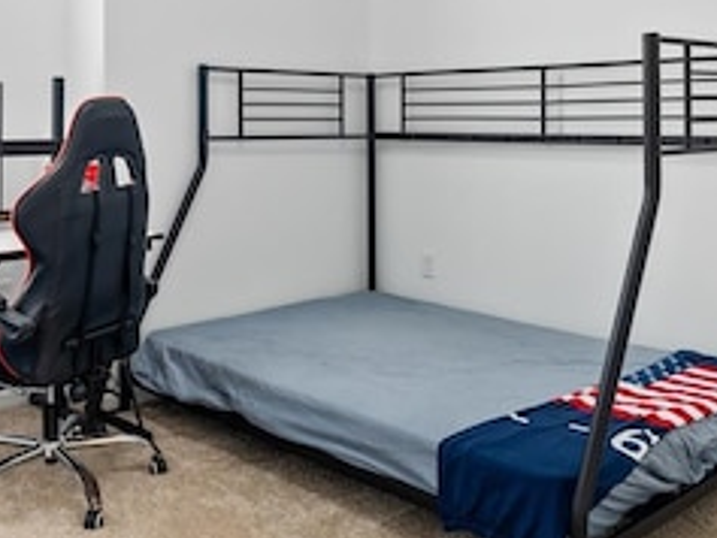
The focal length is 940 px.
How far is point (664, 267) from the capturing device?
11.4 ft

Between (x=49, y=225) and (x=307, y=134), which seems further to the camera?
(x=307, y=134)

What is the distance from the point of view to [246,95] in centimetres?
390

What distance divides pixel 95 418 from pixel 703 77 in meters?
2.14

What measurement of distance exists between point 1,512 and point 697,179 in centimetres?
249

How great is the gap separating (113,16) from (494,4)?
1558mm

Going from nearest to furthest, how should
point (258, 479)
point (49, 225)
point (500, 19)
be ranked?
point (49, 225)
point (258, 479)
point (500, 19)

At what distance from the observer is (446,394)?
9.28 feet

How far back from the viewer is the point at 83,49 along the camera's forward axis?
348cm

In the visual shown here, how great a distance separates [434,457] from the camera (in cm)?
246

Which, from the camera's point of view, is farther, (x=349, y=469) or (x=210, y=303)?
(x=210, y=303)

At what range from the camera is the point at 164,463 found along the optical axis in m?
3.00

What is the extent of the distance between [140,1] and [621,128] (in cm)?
189

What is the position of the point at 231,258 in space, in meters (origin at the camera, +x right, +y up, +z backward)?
(-0.54, 0.05, -3.92)

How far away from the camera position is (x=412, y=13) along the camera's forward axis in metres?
4.15

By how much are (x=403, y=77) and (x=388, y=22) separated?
0.91 feet

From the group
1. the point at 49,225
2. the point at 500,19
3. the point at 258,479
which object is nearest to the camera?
the point at 49,225

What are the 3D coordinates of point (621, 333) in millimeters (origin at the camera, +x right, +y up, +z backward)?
(596, -137, -2270)

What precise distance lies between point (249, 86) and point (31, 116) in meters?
0.92

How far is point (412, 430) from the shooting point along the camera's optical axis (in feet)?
8.34

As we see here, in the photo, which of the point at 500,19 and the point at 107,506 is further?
the point at 500,19

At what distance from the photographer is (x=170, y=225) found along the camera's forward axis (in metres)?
3.66

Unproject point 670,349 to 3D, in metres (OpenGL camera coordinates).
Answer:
(1.08, -0.26, -3.48)
